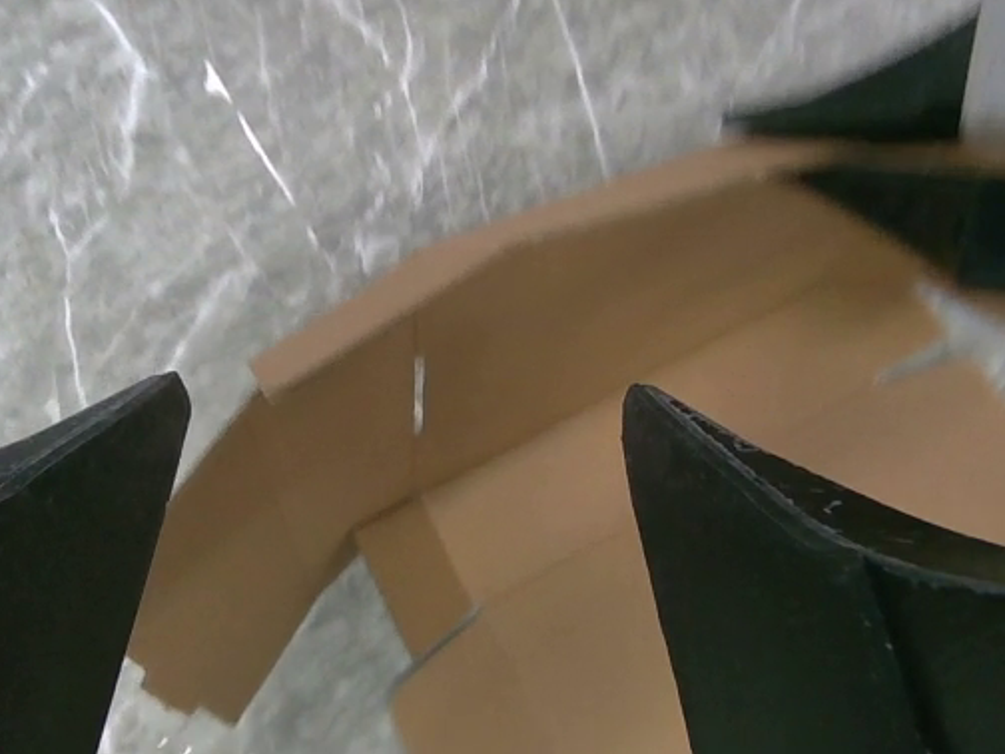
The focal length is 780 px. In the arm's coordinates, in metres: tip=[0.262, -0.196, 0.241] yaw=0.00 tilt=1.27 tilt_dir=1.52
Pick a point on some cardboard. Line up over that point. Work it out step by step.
Cardboard: at (431, 429)
Where the gripper would land: (347, 517)
Gap right in the image ≈ 0.030 m
Gap up in the image ≈ 0.031 m
Image right, in the arm's axes = (cos(yaw), sin(yaw)) = (cos(0.00), sin(0.00)) = (1.000, 0.000)
Image up, in the arm's axes = (-sin(yaw), cos(yaw)) = (0.000, 1.000)
Move = gap right × image right + gap up × image up = 0.030 × (1.000, 0.000) + 0.031 × (0.000, 1.000) = (0.030, 0.031) m
New position = tip + move = (0.262, -0.196) + (0.030, 0.031) = (0.292, -0.165) m
Length of the move = √(0.030² + 0.031²) = 0.043 m
Lined up to begin with (within 0.02 m)? 0.043 ≥ 0.02, so no
